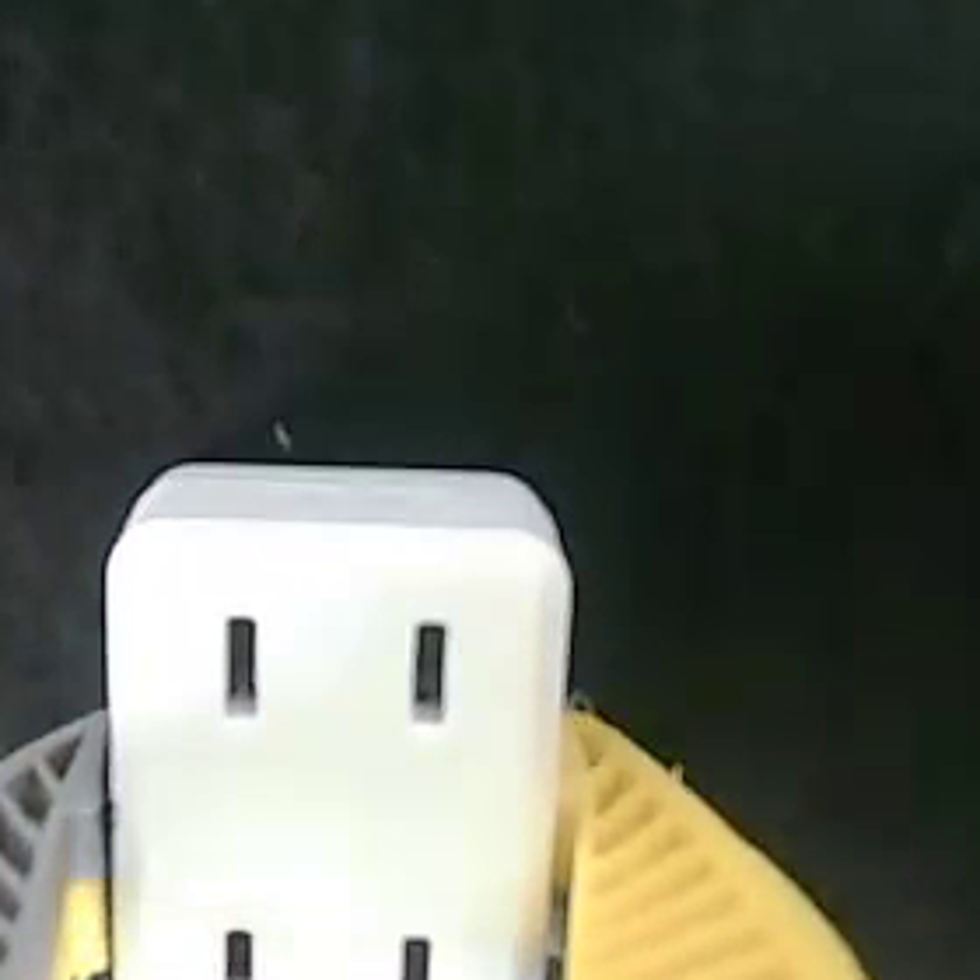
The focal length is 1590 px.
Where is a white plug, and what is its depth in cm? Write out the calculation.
Pixel: (337, 638)
Endpoints: (113, 848), (551, 848)
Apparent size = 551 - 113 = 438 px
Actual size: about 3.0 cm
Distance from the camera = focal length * actual size / apparent size = 1590 * 3.0 / 438 = 10.9 cm
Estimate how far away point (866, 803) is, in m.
0.124
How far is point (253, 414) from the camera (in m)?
0.122
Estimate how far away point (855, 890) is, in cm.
12.6
